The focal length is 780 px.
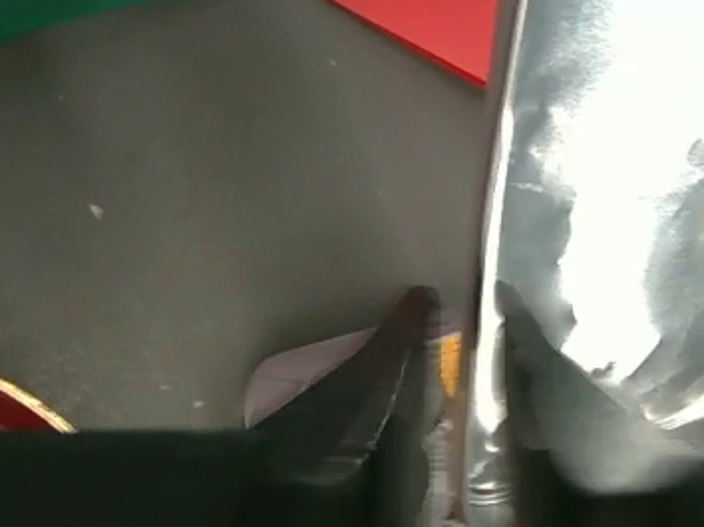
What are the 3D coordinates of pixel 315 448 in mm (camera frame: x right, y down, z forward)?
(-3, 18, 77)

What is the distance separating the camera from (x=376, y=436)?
80 mm

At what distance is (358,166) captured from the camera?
1.562 ft

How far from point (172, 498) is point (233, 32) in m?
0.405

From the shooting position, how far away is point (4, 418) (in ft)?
1.058

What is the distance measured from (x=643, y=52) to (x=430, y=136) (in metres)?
0.381

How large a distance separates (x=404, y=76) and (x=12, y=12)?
262mm

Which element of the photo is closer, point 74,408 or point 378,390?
point 378,390

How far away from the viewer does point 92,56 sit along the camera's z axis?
36.3 centimetres

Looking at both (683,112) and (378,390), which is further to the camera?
(683,112)

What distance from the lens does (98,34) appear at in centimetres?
36.5

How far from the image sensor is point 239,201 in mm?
418

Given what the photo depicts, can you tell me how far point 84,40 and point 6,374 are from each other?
0.485 feet

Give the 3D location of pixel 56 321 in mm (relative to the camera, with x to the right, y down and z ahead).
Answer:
(-125, 24, 354)

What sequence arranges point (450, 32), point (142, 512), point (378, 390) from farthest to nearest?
point (450, 32) > point (378, 390) > point (142, 512)

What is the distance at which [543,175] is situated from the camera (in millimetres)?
144

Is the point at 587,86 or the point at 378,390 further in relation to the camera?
the point at 587,86

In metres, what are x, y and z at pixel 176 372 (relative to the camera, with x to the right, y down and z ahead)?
(-0.083, 0.052, 0.393)

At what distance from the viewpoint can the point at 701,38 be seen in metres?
0.150

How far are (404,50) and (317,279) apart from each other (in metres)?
0.166

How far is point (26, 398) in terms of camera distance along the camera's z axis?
0.322 m

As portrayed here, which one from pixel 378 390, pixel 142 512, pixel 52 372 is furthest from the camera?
pixel 52 372
